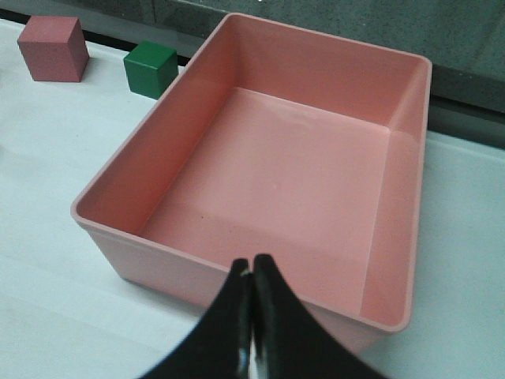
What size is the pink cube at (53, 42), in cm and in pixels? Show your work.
Actual size ≈ 8.1 cm
Edges: (52, 80), (54, 16)
Size in pixels = √((54 - 52)² + (80 - 16)²) = 64 px
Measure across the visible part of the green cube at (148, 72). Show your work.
Actual size ≈ 6.6 cm
Edges: (142, 94), (157, 44)
Size in pixels = √((157 - 142)² + (94 - 44)²) = 52 px
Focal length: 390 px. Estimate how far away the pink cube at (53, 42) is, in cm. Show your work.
Depth = focal length · actual size / size in pixels = 390 · 8.1 / 64 = 49.4 cm
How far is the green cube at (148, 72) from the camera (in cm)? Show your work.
Depth = focal length · actual size / size in pixels = 390 · 6.6 / 52 = 49.5 cm
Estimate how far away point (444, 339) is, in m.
0.340
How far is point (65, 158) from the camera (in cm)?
44.1
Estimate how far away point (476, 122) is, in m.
0.489
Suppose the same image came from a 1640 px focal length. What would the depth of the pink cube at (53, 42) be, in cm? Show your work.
Depth = focal length · actual size / size in pixels = 1640 · 8.1 / 64 = 207.6 cm
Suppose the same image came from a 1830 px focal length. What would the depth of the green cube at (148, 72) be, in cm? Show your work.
Depth = focal length · actual size / size in pixels = 1830 · 6.6 / 52 = 232.3 cm
